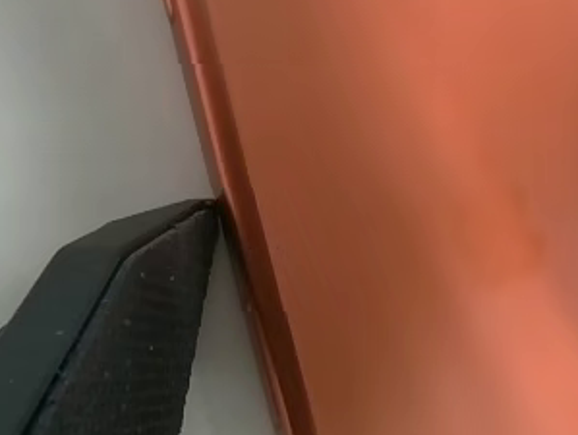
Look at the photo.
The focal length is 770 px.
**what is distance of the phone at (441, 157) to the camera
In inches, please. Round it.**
4 inches

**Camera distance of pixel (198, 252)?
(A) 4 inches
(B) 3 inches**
A

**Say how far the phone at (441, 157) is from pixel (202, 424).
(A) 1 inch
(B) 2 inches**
B

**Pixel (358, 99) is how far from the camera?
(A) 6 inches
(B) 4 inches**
B

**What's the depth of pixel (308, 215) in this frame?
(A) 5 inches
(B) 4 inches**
B

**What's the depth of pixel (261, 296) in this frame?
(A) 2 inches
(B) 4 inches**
B

